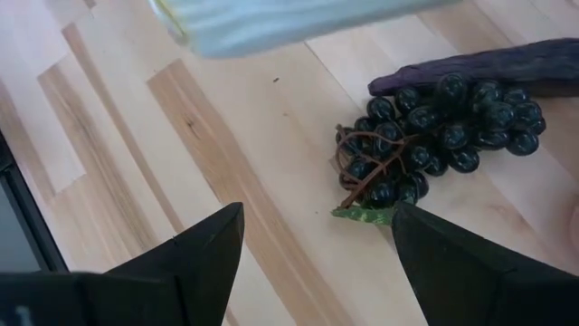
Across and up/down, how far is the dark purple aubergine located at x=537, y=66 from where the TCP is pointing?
148 mm to the right and 49 mm up

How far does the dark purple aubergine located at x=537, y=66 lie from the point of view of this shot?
187 mm

